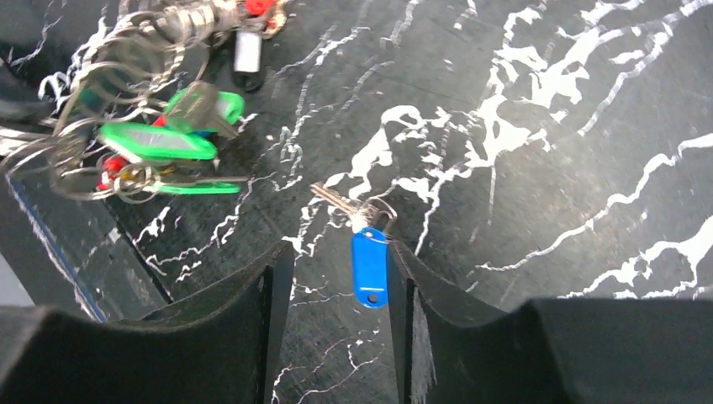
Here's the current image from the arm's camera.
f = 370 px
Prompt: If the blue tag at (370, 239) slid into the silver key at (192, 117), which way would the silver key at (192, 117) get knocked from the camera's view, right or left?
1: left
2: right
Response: 1

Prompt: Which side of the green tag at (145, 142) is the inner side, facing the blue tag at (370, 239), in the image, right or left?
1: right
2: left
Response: 1

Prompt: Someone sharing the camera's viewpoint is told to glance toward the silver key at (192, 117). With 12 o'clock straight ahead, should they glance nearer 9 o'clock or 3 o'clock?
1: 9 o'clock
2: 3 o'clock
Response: 1

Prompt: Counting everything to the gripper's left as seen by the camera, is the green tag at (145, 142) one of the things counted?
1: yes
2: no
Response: 1

